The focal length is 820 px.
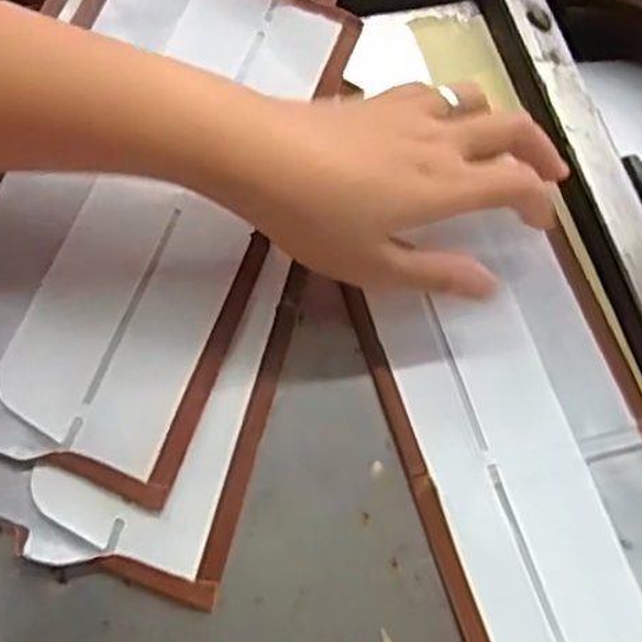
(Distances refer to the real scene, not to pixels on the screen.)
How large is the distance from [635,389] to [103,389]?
0.722 feet

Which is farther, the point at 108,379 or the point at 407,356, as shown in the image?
the point at 407,356

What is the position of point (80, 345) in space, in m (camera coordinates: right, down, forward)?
(-0.096, 0.010, 0.319)

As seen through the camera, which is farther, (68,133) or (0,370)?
(0,370)

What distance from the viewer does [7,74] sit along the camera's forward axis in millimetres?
257

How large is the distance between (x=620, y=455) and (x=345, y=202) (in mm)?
162

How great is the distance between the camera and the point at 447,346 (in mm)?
367

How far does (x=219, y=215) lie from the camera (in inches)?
13.68

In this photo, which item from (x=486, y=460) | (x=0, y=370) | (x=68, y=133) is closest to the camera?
(x=68, y=133)

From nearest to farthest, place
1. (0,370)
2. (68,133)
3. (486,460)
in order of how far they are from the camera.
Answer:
1. (68,133)
2. (0,370)
3. (486,460)

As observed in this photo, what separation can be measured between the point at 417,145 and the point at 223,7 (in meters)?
0.12

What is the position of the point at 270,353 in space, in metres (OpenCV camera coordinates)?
(-0.023, 0.012, 0.345)

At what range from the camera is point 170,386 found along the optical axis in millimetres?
327

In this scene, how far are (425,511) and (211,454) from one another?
8.5cm

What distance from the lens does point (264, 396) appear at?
0.34 metres

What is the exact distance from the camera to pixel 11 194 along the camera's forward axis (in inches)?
12.74

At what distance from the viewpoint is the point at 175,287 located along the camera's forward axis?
0.34 m

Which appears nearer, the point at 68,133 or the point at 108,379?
the point at 68,133

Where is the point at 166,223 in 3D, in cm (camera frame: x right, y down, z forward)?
(-6.5, -4.1, 33.9)

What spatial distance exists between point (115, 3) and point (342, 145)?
150 millimetres

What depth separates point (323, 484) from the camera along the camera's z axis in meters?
0.34

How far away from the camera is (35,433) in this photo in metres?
0.31

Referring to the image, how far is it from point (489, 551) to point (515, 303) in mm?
100
